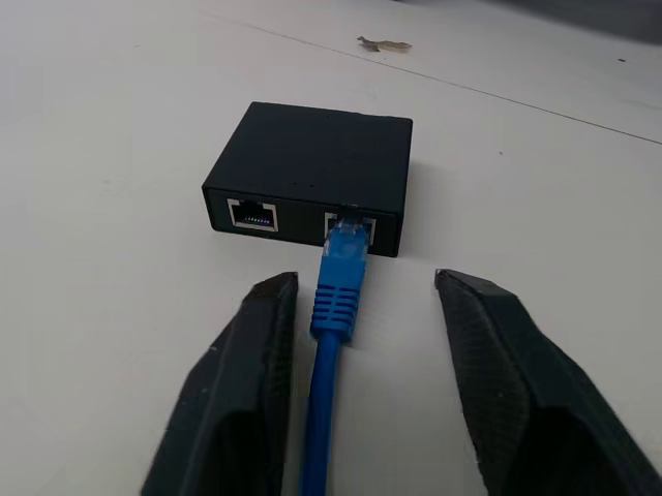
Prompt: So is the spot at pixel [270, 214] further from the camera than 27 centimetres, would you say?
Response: No.

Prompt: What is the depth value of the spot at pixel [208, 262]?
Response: I'd estimate 11.3 centimetres.

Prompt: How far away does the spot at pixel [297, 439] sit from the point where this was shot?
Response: Estimated at 8.6 centimetres.

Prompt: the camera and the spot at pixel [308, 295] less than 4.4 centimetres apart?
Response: No.

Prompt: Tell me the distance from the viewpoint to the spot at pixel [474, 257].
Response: The spot at pixel [474, 257] sits about 11.6 centimetres away.

